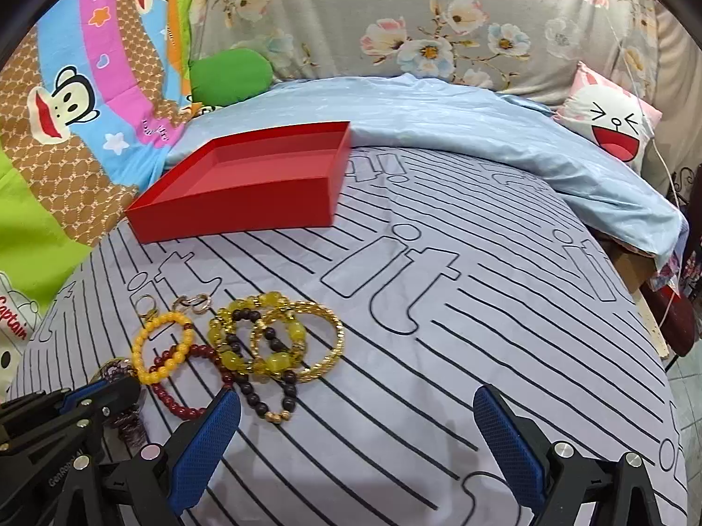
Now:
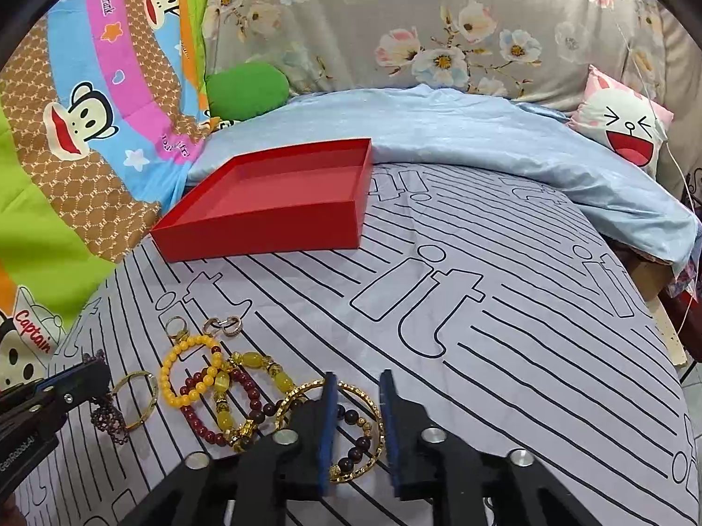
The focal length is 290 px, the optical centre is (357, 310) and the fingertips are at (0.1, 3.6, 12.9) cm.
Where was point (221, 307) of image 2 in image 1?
[191, 285]
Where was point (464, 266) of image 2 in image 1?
[439, 244]
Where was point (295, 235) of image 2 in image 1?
[268, 213]
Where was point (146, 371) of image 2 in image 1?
[118, 354]
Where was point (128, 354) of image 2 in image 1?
[98, 335]
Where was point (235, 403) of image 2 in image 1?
[202, 380]
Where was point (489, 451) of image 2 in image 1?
[465, 432]
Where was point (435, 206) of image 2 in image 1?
[412, 188]
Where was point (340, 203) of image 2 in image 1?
[314, 179]
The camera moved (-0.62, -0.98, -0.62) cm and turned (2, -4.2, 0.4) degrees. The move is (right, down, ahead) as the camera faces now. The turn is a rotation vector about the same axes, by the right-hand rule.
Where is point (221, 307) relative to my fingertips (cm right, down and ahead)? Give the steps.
Same point in image 1: (191, 285)
Lens distortion: too large to triangulate
Estimated depth: about 23.4 cm
Right of the camera: about -11.8 cm
Down from the camera: about -0.3 cm
From the fingertips = (right, down, depth) - fingertips = (-11.8, -0.3, 23.4) - (0.1, 3.6, 12.9) = (-11.9, -3.9, 10.5) cm
Between the fingers? no
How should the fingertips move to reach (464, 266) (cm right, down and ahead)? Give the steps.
Same point in image 1: (439, 244)
Lens distortion: small
With the camera's turn undone = (439, 244) rotated by (-2, 4.2, -0.4) degrees = (461, 252)
Parallax in y = 252 - 266 = -14 px
Pixels from centre = 252 - 310 = -58 px
Depth = (focal length * move down - pixels from centre * move ahead) / parallax = (290 * (-0.98) - (-58) * (-0.62)) / (-14) = (-284.2 - 35.96) / (-14) = -320.16 / (-14) = 22.9 cm
Right of the camera: about 8.9 cm
Down from the camera: about -3.7 cm
From the fingertips = (right, down, depth) - fingertips = (8.9, -3.7, 22.9) - (0.1, 3.6, 12.9) = (8.8, -7.3, 10.0) cm
Between the fingers? no
